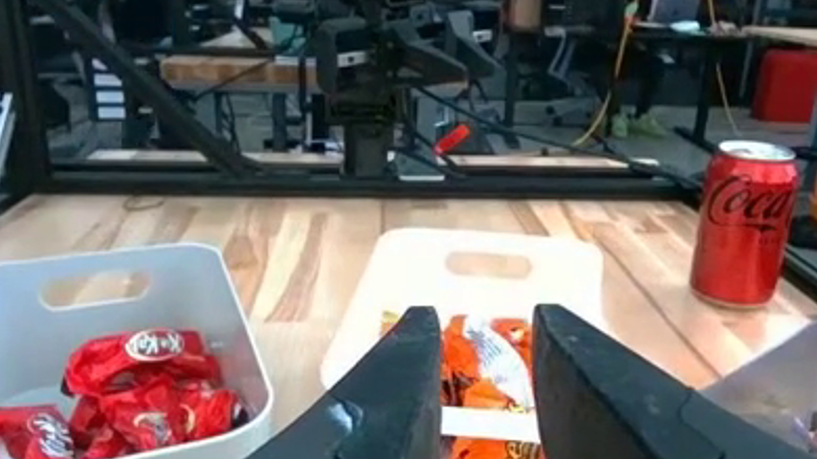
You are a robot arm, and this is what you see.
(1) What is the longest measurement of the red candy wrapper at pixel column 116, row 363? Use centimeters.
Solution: 7.1 centimetres
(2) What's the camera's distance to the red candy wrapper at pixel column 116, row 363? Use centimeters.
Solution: 34.7 centimetres
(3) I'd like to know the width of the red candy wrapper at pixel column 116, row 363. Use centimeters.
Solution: 2.9 centimetres
